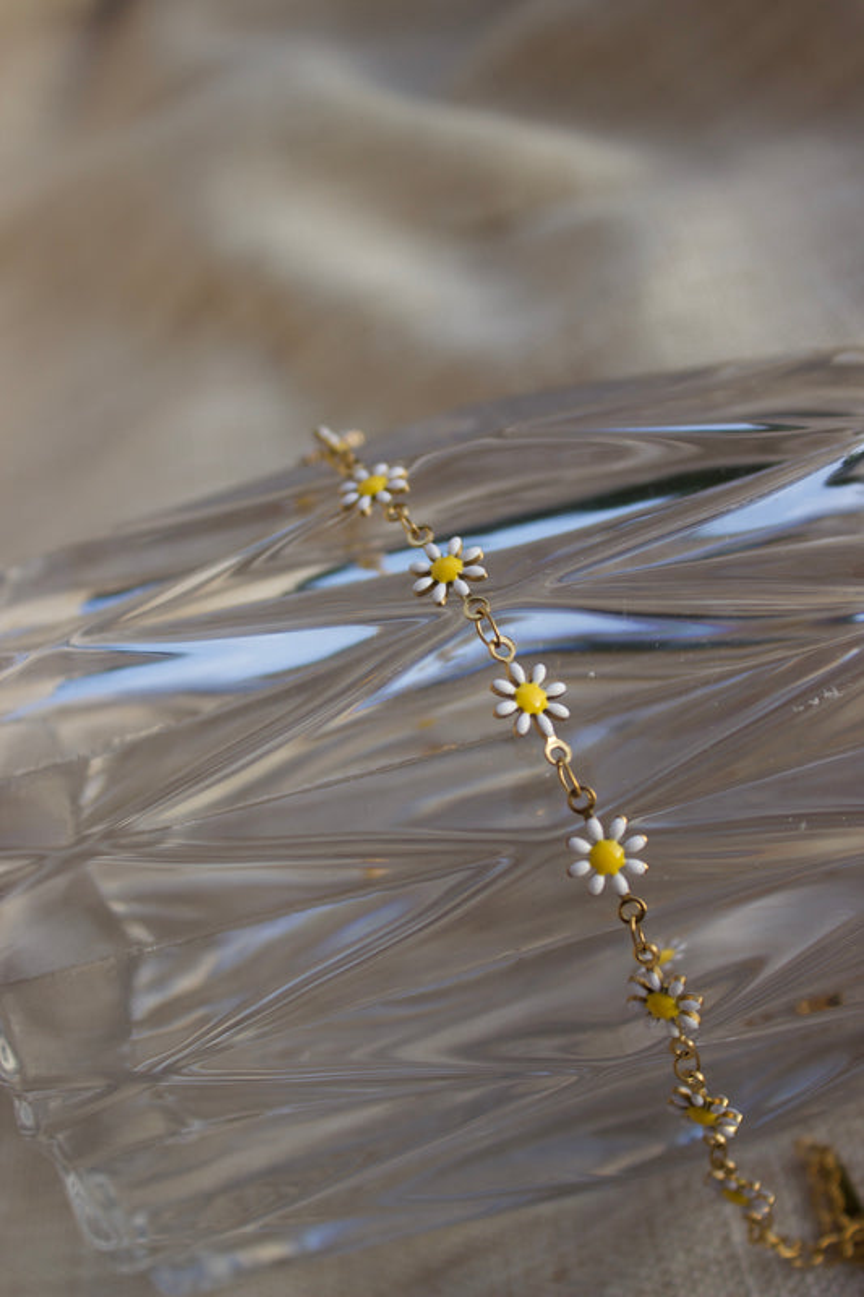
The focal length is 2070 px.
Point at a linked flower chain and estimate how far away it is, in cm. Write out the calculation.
Pixel: (595, 856)
Edges: (355, 435), (816, 1265)
Span in the image = √((816 - 355)² + (1265 - 435)²) = 949 px
True span ≈ 8.3 cm
Distance = focal length × true span / span in the image = 2070 × 8.3 / 949 = 18.1 cm
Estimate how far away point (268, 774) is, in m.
0.183
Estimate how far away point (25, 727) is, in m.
0.189
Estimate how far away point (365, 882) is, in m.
0.183
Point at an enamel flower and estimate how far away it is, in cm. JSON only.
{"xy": [607, 855], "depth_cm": 17.2}
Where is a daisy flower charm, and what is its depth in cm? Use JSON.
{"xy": [530, 699], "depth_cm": 17.3}
